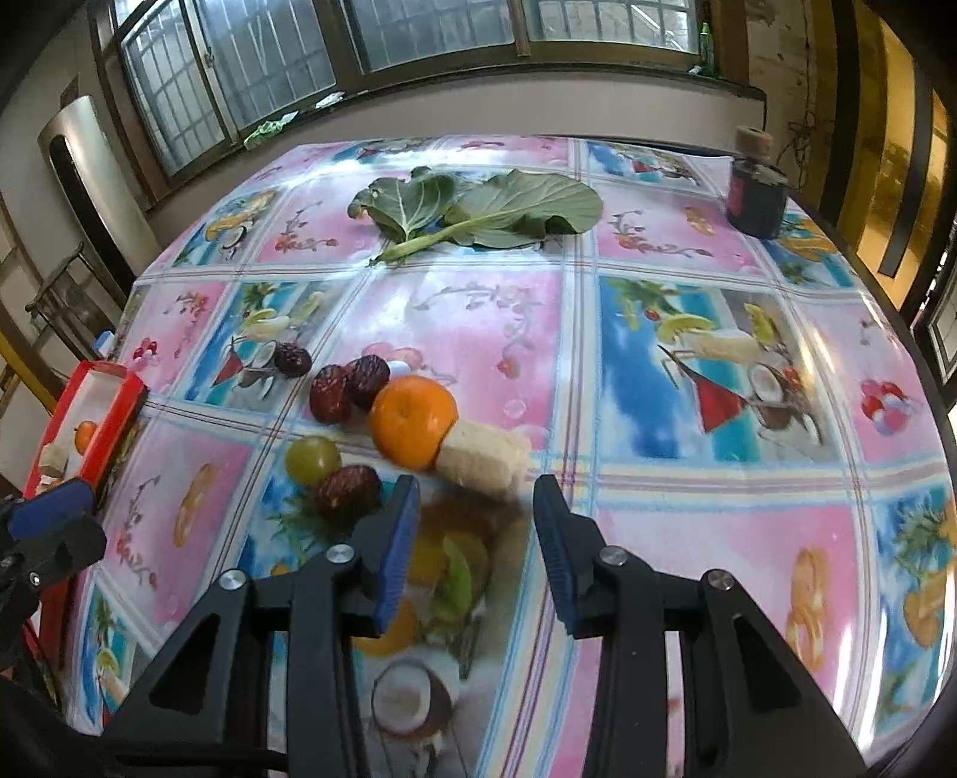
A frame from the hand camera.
A grasp on the orange seen at (413, 414) requires a jaw opening of about three centimetres.
The orange seen at (413, 414) has a depth from the camera of thirteen centimetres.
The depth at the green grape is fourteen centimetres.
